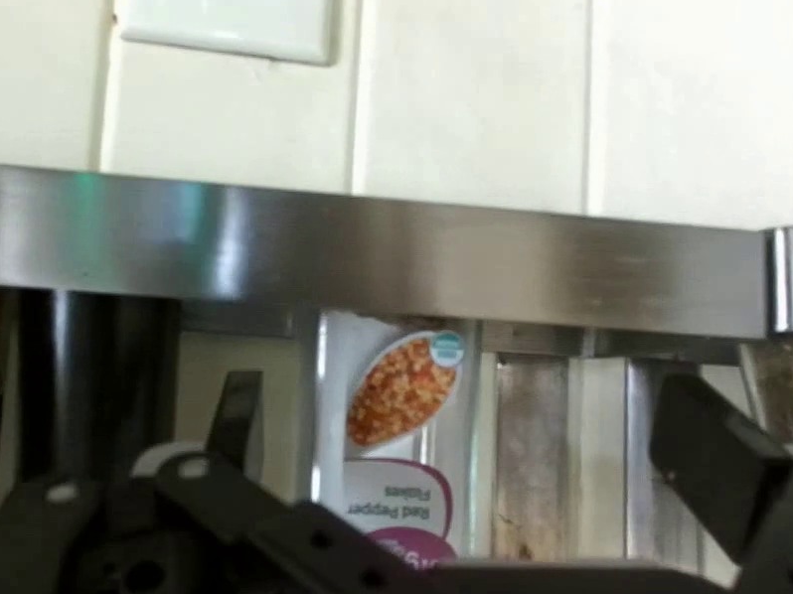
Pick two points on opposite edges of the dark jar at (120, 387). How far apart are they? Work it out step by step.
Real size ~ 3.5 cm
Edges: (21, 386), (175, 389)
Apparent size = sqrt((175 - 21)**2 + (389 - 386)**2) = 154 px
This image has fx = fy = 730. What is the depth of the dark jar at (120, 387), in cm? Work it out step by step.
Distance from the camera = focal length * real size / apparent size = 730 * 3.5 / 154 = 16.6 cm
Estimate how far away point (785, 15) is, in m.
0.262
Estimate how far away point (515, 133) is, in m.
0.248
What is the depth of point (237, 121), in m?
0.239
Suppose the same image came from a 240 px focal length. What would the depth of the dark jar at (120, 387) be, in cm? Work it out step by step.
Distance from the camera = focal length * real size / apparent size = 240 * 3.5 / 154 = 5.5 cm
